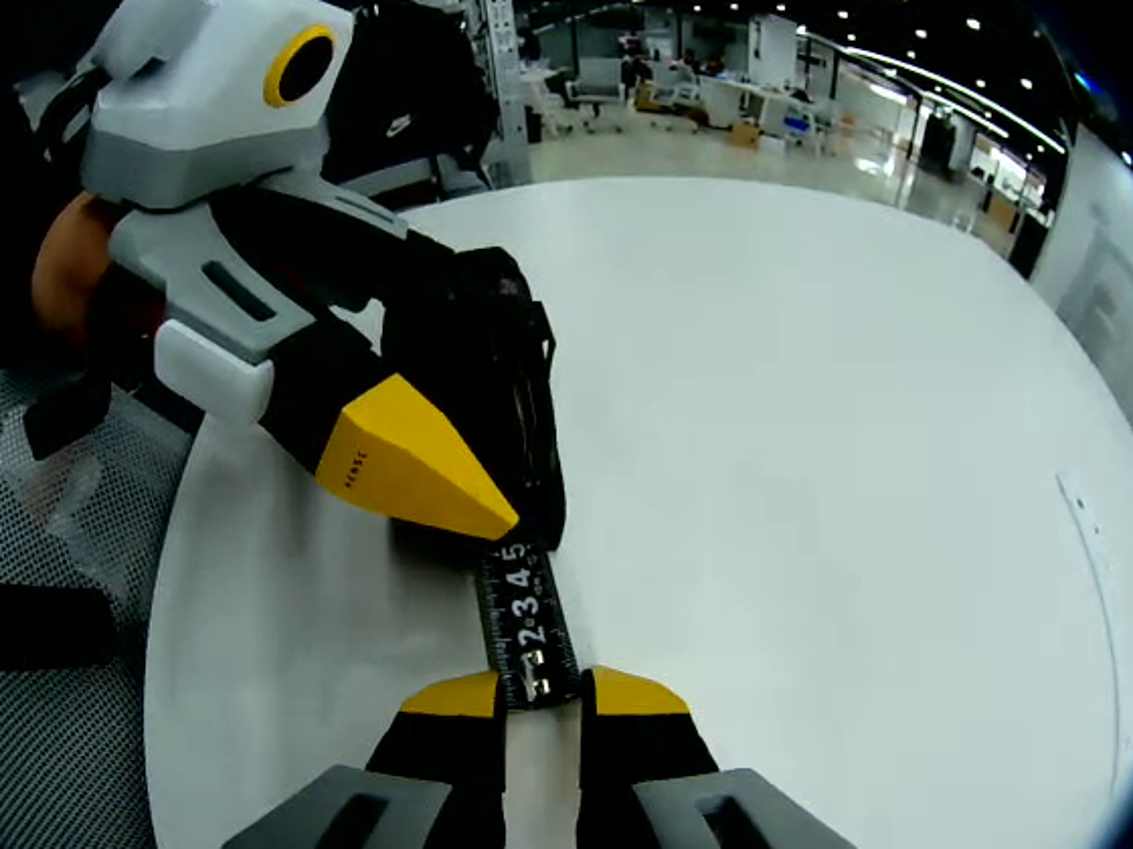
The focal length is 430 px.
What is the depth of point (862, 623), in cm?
12.2
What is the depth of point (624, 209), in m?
0.32
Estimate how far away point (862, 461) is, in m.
0.16
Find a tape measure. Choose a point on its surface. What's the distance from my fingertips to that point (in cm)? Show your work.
Where the fingertips would meet: at (557, 654), depth: about 12.5 cm
Tape measure: at (529, 641), depth: about 11.0 cm
Forward = object depth - fingertip depth = 11.0 - 12.5 = -1.5 cm
Right of the fingertips: about -0.8 cm
Down from the fingertips: about -1.1 cm
Distance = sqrt(forward^2 + right^2 + down^2) = sqrt((-1.5)^2 + (-0.8)^2 + (-1.1)^2) = 2.0 cm
